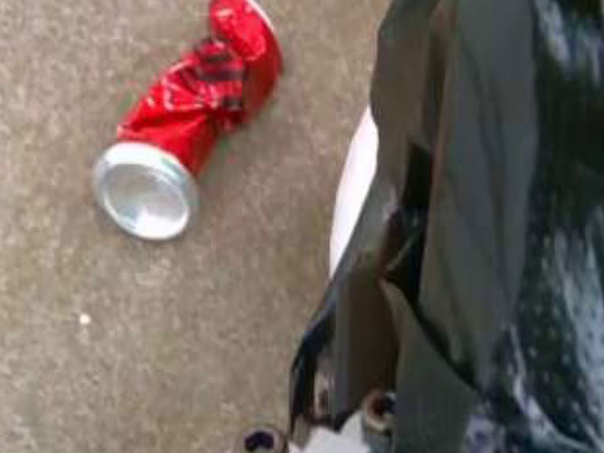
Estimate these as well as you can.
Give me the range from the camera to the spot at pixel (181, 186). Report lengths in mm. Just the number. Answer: 332
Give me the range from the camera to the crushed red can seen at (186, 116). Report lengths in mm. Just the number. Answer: 358
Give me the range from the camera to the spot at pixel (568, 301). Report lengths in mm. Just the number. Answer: 66
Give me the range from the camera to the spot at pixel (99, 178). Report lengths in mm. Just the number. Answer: 336
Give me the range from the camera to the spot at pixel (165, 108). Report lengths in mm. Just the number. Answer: 354
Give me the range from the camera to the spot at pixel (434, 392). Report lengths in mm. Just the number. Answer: 75
